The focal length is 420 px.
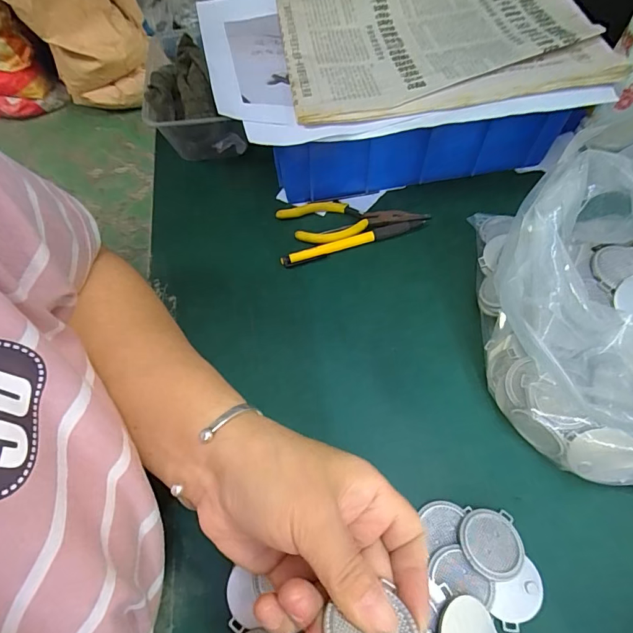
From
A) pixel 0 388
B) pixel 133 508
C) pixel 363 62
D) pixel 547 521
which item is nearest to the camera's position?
pixel 0 388

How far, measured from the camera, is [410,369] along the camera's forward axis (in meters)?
0.34

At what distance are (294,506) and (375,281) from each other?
0.24 metres

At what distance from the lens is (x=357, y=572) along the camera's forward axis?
0.17 metres

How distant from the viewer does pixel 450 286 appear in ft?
1.23

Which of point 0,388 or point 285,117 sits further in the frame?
point 285,117

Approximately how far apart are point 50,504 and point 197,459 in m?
0.06

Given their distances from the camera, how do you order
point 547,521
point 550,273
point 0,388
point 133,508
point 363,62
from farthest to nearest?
point 363,62
point 547,521
point 550,273
point 133,508
point 0,388

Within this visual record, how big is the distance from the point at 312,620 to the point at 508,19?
496mm

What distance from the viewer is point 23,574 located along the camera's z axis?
0.499 ft

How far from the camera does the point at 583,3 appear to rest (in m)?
0.39

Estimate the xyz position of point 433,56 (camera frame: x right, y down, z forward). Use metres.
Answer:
(0.105, -0.235, 0.380)

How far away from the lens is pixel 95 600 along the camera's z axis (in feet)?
0.56

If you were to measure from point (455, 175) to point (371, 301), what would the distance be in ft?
0.56

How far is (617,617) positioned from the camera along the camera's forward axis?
25.6 centimetres

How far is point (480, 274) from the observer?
0.37 metres

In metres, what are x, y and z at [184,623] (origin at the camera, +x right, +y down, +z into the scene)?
(-0.080, 0.187, 0.256)

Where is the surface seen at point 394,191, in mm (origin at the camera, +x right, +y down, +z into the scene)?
(80, -128, 431)

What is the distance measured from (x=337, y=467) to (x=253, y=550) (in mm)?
56

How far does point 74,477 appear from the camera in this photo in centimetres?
18.1

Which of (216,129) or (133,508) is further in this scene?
(216,129)

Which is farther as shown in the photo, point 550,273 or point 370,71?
point 370,71

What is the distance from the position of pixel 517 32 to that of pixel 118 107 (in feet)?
6.28
